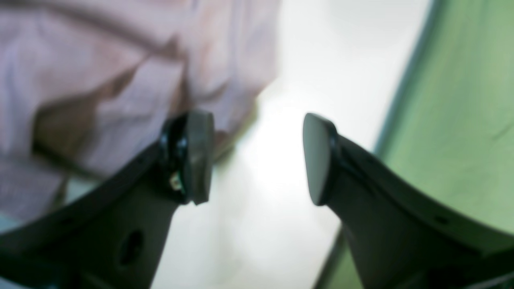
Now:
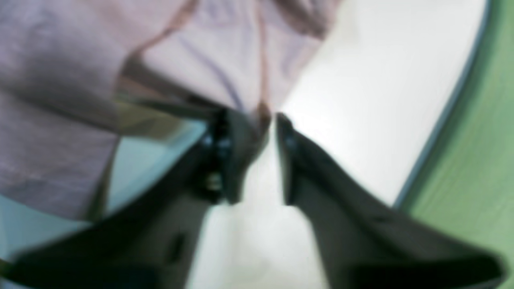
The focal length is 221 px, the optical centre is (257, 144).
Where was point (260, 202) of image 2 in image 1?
[217, 233]
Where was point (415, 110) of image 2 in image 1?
hidden
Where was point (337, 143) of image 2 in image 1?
[279, 181]
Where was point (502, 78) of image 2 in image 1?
[415, 120]
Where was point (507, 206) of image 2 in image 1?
hidden
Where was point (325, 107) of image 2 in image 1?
[266, 154]
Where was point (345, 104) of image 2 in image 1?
[283, 151]
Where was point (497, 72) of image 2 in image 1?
[410, 116]
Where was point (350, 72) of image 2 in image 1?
[285, 126]
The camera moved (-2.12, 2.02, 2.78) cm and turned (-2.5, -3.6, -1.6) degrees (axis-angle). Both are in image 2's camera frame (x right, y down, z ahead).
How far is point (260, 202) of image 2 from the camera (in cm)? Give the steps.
In image 1: (217, 233)
Lens distortion: small
With the camera's turn undone = (217, 233) rotated by (2.5, 3.6, 1.6) degrees = (229, 220)
Parallax in x = 229 - 260 = -31 px
Pixels from centre = 229 - 257 = -28 px
Depth = (focal length * move right - pixels from centre * move ahead) / parallax = (221 * (-2.12) - (-28) * 2.78) / (-31) = (-468.52 - (-77.84)) / (-31) = -390.68 / (-31) = 12.6 cm
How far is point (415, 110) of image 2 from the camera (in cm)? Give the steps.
In image 1: hidden, so can't triangulate
Estimated depth ≈ 13.3 cm
